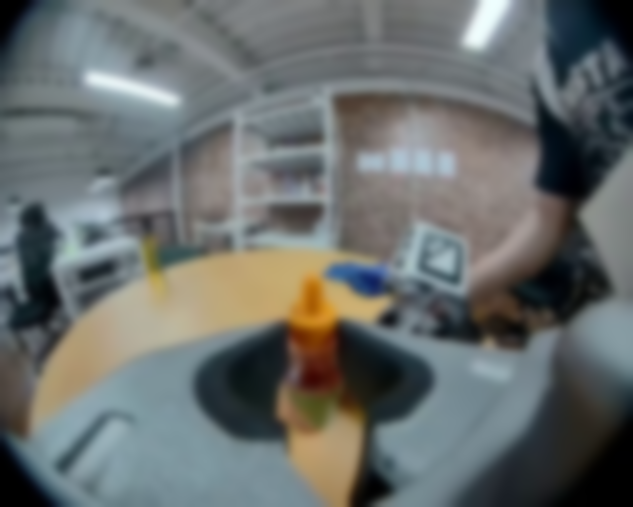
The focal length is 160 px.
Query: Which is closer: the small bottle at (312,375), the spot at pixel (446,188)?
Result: small bottle at (312,375)
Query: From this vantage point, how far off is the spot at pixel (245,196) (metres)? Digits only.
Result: 2.18
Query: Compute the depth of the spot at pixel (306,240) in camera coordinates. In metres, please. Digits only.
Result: 1.57
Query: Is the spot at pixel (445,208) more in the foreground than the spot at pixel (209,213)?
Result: yes
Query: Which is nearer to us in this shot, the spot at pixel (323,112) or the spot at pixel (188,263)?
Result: spot at pixel (188,263)
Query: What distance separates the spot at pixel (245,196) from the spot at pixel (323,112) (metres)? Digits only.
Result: 1.56
